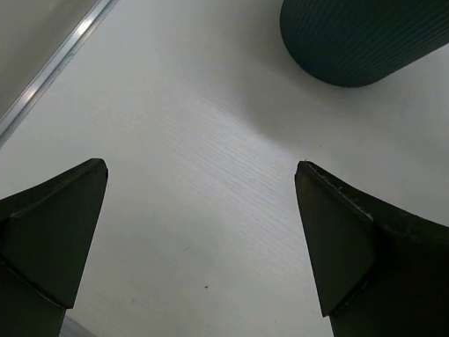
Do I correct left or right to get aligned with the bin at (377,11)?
right
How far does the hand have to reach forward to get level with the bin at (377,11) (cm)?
15.5 cm
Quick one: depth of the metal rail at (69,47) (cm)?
41.3 cm
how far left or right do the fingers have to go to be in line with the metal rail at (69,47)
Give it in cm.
left: 16.8 cm
